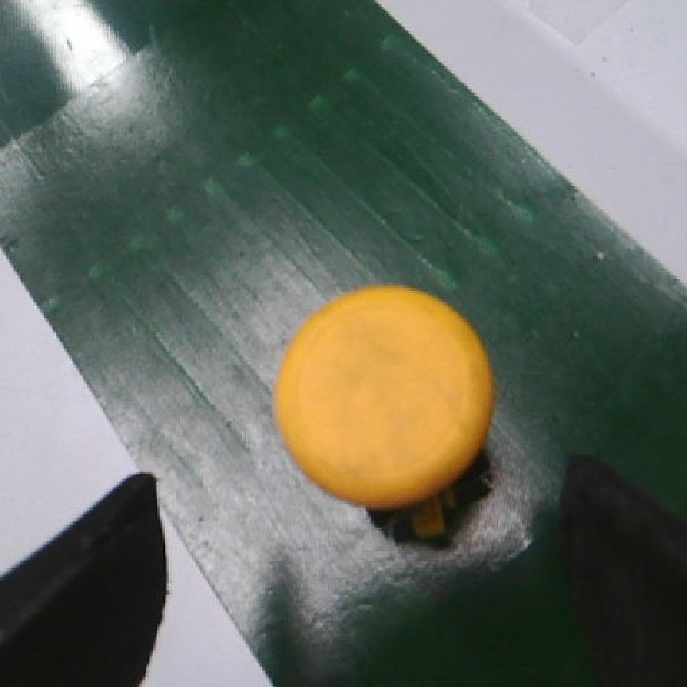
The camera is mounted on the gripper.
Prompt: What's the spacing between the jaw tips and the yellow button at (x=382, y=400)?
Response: 0.8 inches

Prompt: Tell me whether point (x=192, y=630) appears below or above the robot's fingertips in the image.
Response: below

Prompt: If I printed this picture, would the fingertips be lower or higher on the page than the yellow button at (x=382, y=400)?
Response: lower

